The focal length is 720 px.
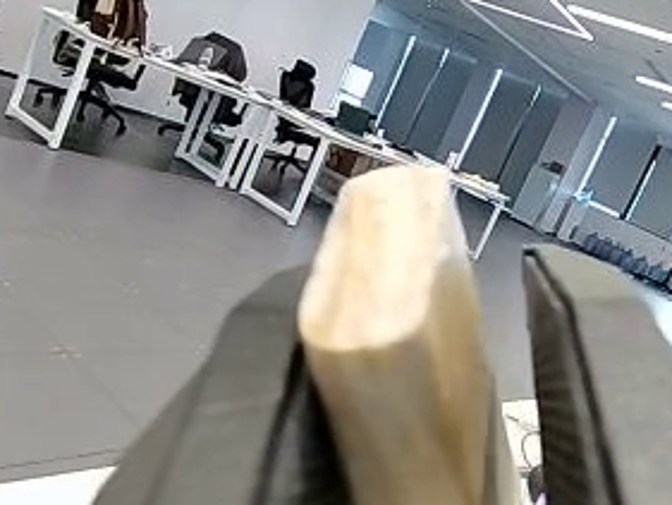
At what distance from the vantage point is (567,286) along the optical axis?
0.071 m

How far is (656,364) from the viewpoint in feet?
0.201

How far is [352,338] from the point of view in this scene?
0.070m

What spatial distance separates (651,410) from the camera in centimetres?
5.7

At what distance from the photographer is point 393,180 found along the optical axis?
8.8cm

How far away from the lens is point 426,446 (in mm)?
74

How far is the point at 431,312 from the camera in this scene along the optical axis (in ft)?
0.233

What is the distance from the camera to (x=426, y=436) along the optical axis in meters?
0.073

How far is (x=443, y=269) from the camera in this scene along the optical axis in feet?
0.251
